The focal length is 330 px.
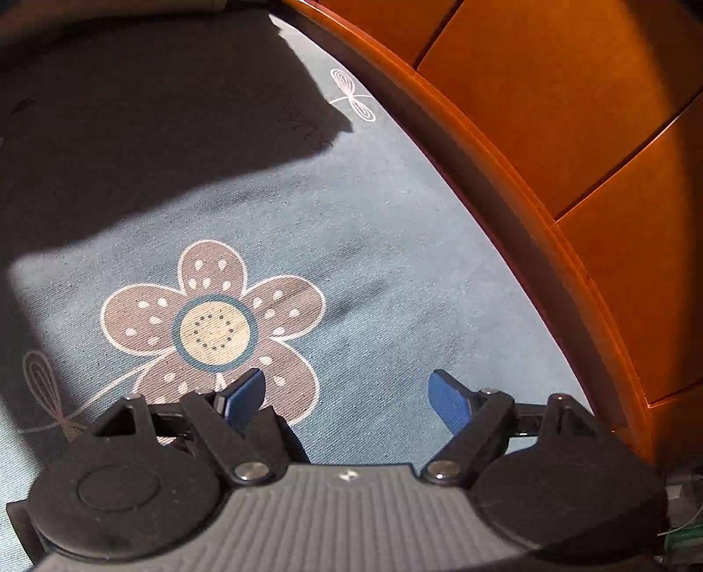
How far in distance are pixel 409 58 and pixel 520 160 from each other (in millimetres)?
206

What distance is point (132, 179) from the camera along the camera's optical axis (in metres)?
0.23

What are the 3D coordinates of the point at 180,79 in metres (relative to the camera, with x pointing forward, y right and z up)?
(0.303, -0.210, 0.272)

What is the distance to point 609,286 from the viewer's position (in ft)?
0.90

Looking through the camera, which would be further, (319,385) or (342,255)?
(342,255)

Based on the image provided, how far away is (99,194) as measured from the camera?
21.4 centimetres

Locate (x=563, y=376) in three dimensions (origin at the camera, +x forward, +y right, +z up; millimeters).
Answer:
(317, 252, -93)

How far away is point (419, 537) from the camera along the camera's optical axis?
0.04 metres

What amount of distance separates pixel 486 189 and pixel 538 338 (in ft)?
0.60

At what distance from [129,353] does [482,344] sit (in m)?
0.29

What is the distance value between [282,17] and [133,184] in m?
0.52

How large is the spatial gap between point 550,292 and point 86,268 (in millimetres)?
459

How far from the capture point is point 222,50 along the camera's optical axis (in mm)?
357

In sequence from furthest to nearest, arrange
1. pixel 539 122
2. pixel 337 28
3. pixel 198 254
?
pixel 337 28
pixel 539 122
pixel 198 254

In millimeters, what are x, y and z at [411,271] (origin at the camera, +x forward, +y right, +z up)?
(293, 56, 23)

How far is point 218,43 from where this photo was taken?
0.36 metres

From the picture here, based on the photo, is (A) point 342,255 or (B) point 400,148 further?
(B) point 400,148

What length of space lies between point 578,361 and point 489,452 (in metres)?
0.36

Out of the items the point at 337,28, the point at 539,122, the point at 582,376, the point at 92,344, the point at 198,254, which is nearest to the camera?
the point at 92,344

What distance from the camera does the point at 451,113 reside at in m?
0.33

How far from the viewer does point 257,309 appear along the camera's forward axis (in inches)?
9.01

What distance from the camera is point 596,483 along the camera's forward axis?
45 millimetres

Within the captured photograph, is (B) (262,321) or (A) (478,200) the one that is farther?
(A) (478,200)
